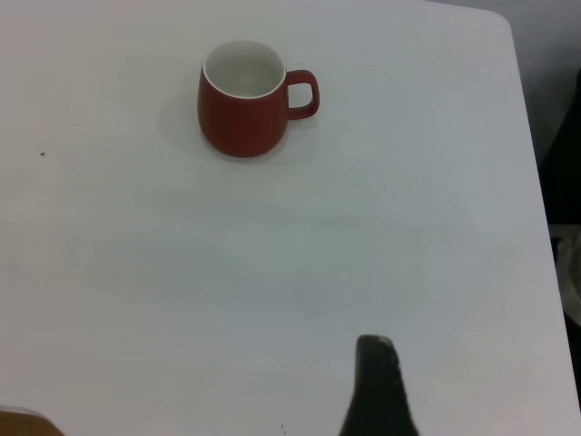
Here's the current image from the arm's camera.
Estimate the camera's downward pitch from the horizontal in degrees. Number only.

59

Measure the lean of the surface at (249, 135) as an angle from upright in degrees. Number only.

6

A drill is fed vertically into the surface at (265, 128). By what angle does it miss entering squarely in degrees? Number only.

86

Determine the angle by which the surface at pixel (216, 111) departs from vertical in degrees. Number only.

6

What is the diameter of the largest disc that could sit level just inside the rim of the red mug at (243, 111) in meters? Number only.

0.075

